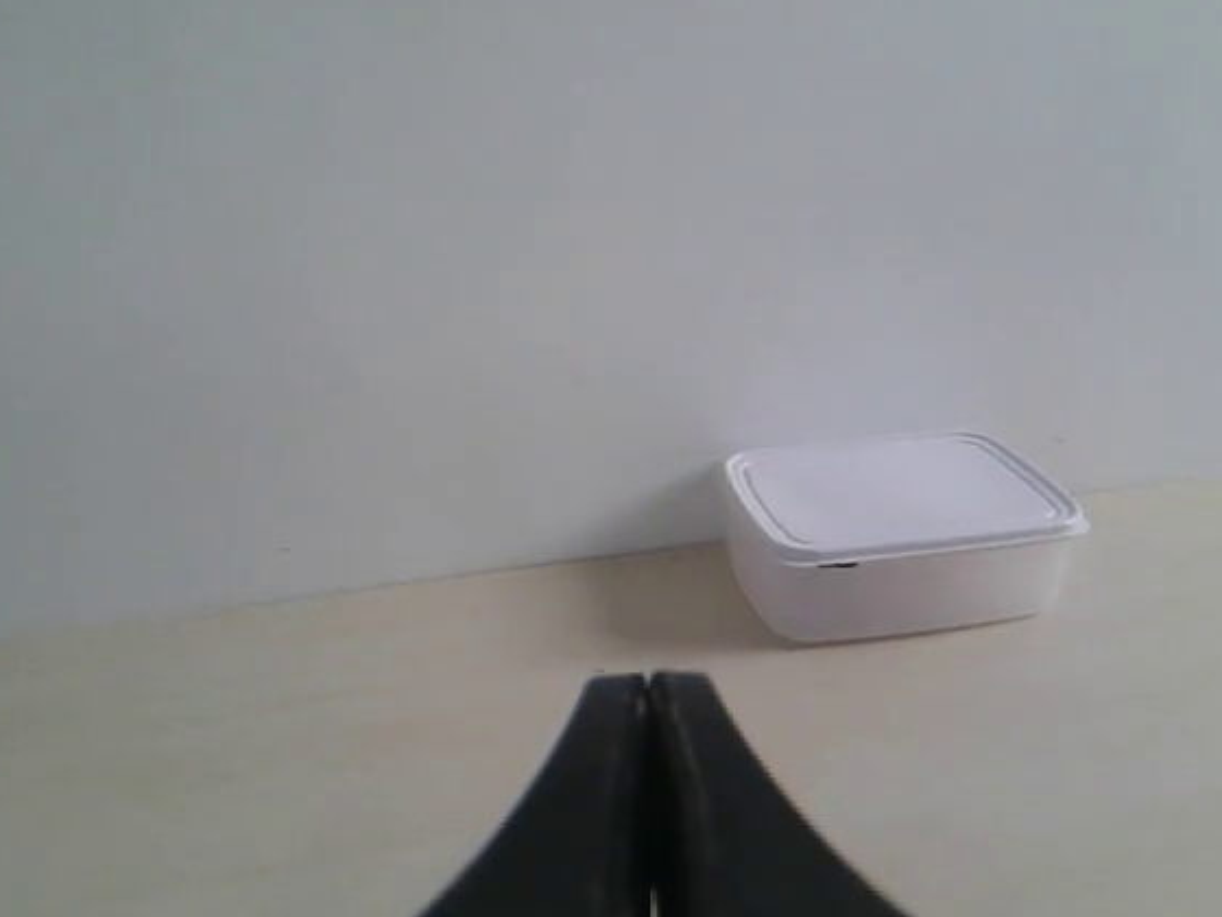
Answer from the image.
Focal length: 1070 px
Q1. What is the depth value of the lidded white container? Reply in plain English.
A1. Roughly 56.8 centimeters from the viewpoint.

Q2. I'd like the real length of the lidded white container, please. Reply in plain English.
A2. 19.4 centimeters or so.

